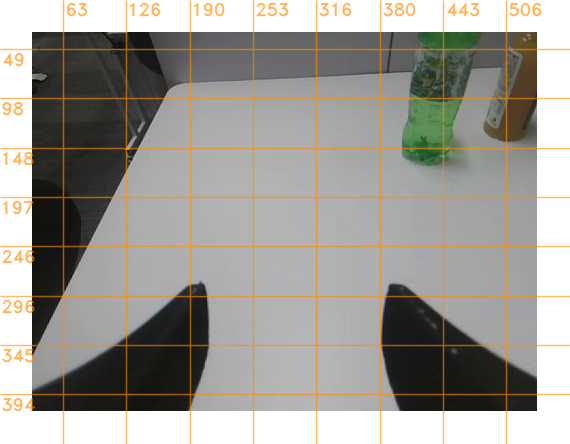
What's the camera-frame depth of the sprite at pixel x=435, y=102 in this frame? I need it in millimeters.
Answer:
404
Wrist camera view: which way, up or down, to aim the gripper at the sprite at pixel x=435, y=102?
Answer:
up
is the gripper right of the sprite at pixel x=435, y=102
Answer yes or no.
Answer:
No.
